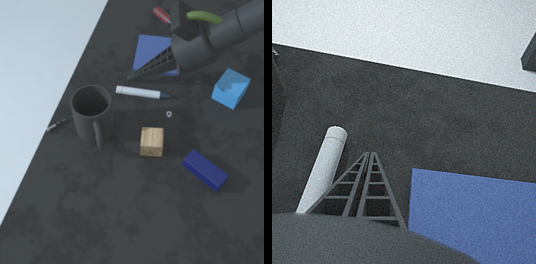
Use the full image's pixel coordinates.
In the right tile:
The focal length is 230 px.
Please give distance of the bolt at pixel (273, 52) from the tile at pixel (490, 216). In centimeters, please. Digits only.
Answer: 24.1
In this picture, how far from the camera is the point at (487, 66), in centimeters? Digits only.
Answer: 173.7
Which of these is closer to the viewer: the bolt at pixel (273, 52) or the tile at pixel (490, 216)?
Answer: tile
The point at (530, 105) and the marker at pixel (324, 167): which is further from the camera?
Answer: point at (530, 105)
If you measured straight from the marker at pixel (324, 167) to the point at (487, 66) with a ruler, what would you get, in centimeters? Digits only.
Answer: 179.5
